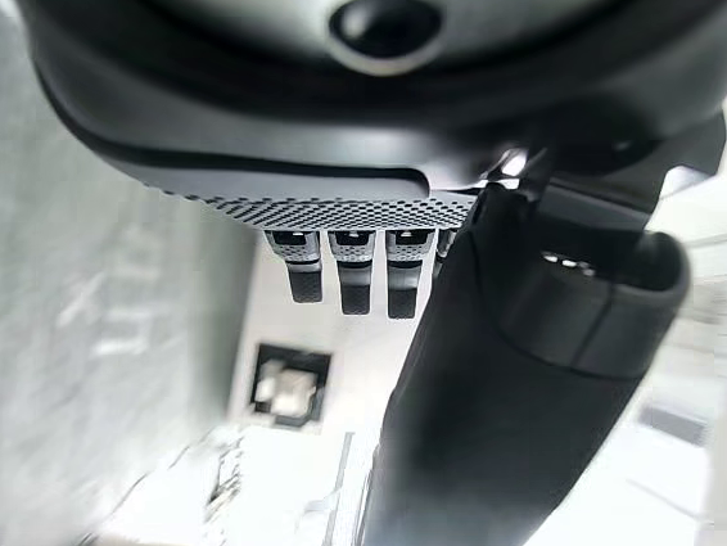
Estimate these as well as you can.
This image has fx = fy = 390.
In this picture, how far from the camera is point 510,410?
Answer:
2.6 inches
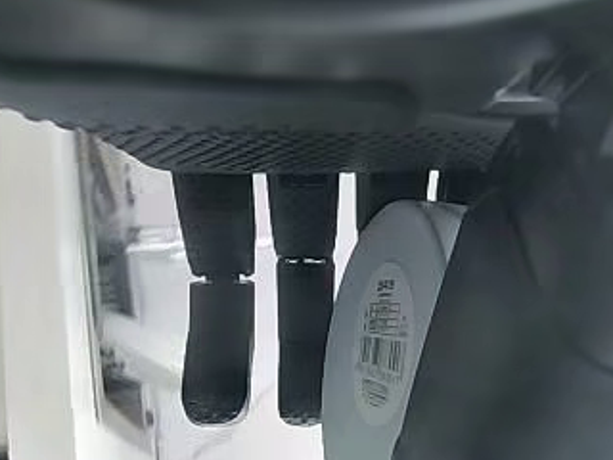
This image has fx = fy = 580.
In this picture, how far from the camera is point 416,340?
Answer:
3.9 inches
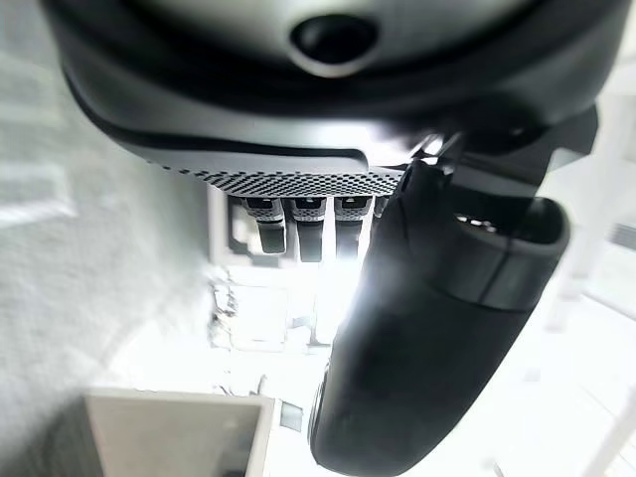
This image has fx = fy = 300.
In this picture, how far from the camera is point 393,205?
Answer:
2.6 inches
